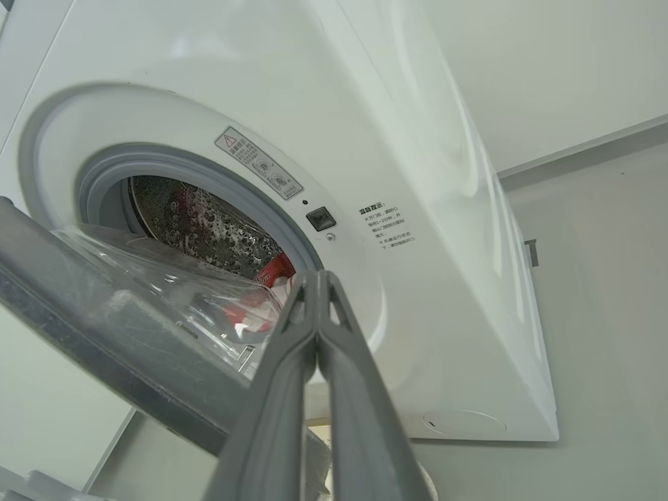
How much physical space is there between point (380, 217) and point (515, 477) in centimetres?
45.7

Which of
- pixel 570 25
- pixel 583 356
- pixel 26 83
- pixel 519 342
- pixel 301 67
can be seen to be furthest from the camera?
pixel 570 25

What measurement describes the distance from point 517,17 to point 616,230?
45.2cm

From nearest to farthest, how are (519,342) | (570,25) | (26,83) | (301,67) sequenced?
1. (301,67)
2. (26,83)
3. (519,342)
4. (570,25)

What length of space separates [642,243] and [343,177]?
2.231 ft

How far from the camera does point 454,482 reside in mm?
518

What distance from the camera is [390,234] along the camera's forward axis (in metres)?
0.307

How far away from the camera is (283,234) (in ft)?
1.117

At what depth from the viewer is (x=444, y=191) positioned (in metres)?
0.327

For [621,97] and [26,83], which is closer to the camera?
[26,83]

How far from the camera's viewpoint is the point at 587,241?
0.736 meters

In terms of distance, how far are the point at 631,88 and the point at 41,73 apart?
970 millimetres

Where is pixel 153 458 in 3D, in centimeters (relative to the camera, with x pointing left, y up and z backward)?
(51.0, -58.7, -89.2)

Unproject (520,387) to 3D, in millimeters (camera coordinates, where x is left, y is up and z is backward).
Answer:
(-219, -162, -412)

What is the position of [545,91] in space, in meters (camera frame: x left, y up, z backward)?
(-0.437, 0.330, -0.772)

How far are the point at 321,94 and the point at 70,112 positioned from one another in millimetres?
249

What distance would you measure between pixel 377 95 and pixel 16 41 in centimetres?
28.9

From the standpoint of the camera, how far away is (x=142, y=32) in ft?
0.783

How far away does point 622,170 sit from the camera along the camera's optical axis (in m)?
0.831

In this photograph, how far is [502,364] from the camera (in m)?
0.390

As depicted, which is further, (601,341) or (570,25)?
(570,25)

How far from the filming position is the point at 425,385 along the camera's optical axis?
458mm

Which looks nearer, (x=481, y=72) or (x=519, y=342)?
(x=519, y=342)
